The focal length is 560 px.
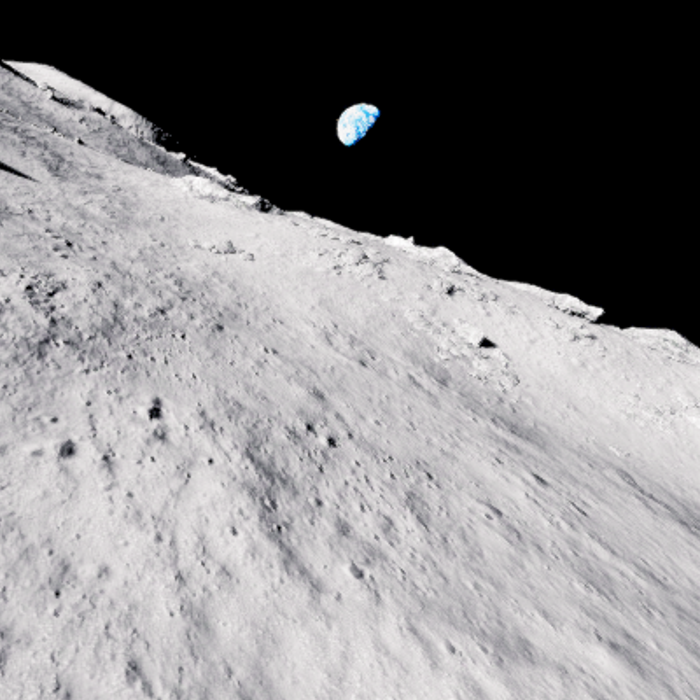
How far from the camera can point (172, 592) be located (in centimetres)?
1153

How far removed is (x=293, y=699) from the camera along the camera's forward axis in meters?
10.3

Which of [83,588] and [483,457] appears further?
[483,457]

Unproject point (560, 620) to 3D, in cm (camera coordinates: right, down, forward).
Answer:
(547, 690, 1508)

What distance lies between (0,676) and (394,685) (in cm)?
667

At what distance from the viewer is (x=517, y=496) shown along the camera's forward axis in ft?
71.4

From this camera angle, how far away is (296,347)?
2945 centimetres

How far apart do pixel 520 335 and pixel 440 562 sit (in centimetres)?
3573

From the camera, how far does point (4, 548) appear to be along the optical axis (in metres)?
10.9

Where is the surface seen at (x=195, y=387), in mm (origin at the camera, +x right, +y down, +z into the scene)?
(-5409, 1229, 20001)

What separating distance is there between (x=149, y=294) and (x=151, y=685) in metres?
20.9

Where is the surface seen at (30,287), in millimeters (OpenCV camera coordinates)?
(-12382, -2503, 21938)

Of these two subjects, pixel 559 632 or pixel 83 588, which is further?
pixel 559 632

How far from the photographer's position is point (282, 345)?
28.7 meters

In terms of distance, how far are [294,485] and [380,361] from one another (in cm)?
1786

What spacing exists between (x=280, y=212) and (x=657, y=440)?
4645 cm

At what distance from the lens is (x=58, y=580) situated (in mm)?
10721

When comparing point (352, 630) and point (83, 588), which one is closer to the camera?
point (83, 588)

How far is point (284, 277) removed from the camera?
44.4 meters

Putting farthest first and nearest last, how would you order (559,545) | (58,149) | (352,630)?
(58,149)
(559,545)
(352,630)

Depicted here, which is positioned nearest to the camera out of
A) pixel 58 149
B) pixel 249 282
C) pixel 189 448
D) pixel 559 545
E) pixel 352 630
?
pixel 352 630

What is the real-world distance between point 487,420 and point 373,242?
38.8 meters

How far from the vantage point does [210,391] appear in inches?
797
